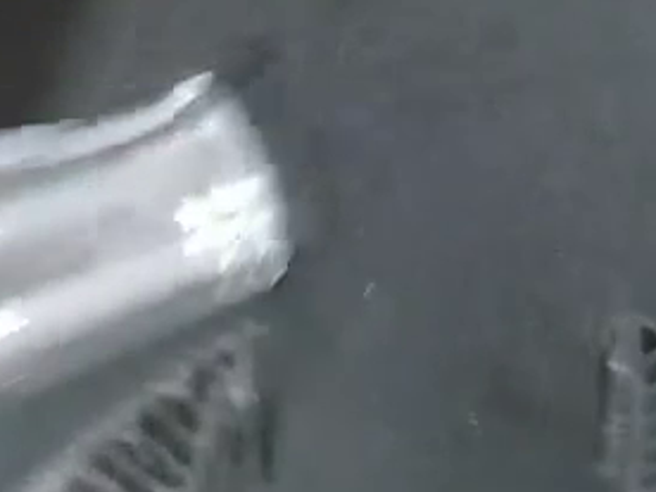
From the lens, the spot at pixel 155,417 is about 11.5 centimetres away.
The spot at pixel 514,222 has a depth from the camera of 23.3 centimetres.
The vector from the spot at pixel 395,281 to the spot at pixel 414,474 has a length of 3.9 centimetres.
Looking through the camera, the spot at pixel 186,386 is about 12.1 centimetres away.
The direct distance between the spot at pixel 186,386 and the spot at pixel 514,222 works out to 12.7 centimetres.
